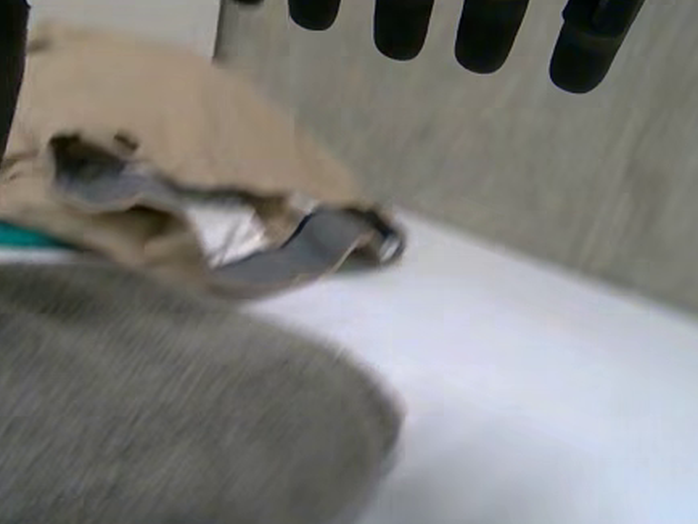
The depth of the point at column 660, row 306 is 62.3 cm.
In camera coordinates, the point at column 584, row 203 has a depth of 65.0 cm.
In the real scene, the point at column 238, row 196 and the point at column 660, row 306 are separated by 40.9 cm, point to point.
The depth of the point at column 197, row 24 is 87.8 cm.
The distance separating the point at column 197, row 24 and the point at column 73, row 127 is roughly 52.7 cm.
